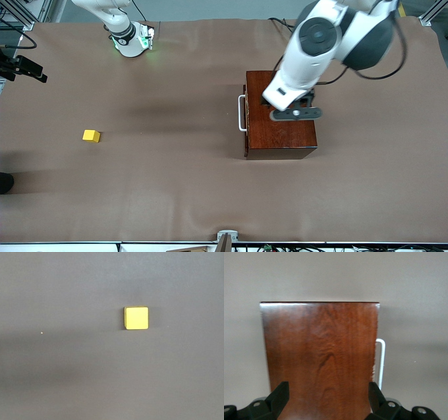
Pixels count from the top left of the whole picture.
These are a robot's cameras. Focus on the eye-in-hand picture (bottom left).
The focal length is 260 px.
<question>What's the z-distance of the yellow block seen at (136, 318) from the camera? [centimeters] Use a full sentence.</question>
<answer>The range from the camera to the yellow block seen at (136, 318) is 57.9 cm.</answer>
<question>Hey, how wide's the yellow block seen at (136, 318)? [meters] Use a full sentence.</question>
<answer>The real width of the yellow block seen at (136, 318) is roughly 0.055 m.</answer>
